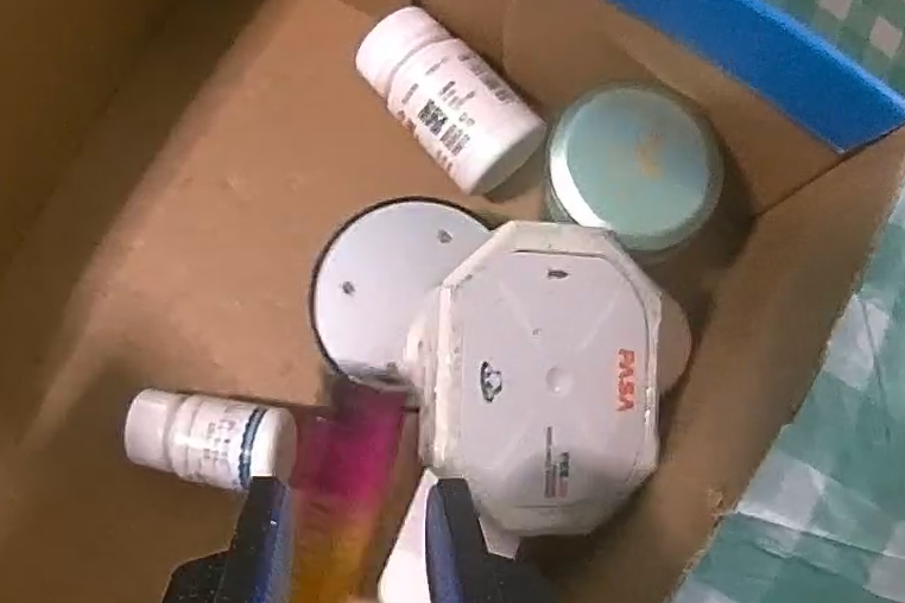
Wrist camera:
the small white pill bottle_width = 27 mm
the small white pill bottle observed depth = 212 mm
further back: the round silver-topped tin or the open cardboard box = the open cardboard box
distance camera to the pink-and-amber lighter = 209 mm
